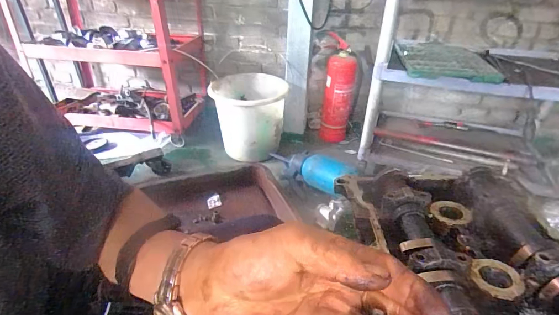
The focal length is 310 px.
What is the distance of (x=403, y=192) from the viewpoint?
32.9 cm

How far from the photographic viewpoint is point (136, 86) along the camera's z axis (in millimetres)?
1702

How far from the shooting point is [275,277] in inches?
6.84

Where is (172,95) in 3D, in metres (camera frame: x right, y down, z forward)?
(-0.427, -0.248, 1.257)

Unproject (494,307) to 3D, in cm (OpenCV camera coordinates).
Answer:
(17.6, 12.3, 25.7)

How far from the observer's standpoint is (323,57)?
1.458 meters

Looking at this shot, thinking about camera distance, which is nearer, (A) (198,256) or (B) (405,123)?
(A) (198,256)

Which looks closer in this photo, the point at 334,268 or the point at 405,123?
the point at 334,268

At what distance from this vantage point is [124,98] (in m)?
1.536

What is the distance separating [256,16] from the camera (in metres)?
1.415

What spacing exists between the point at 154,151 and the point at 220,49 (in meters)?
0.591

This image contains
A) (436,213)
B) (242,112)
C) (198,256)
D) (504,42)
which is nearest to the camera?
(198,256)

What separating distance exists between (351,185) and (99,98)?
1.548 metres

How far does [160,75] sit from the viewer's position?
167.9 centimetres

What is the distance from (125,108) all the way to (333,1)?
1.075 meters

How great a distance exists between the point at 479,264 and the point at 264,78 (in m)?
1.236

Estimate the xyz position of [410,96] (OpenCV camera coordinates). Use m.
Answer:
(0.649, -0.302, 1.556)

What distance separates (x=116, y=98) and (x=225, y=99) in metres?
0.697

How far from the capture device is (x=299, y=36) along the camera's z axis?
1.285 meters

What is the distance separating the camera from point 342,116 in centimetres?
146.2

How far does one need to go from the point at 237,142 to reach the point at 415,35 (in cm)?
91.2

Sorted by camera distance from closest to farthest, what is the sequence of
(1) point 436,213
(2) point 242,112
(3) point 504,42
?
(1) point 436,213 < (2) point 242,112 < (3) point 504,42

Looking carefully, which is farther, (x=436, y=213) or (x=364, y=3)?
(x=364, y=3)
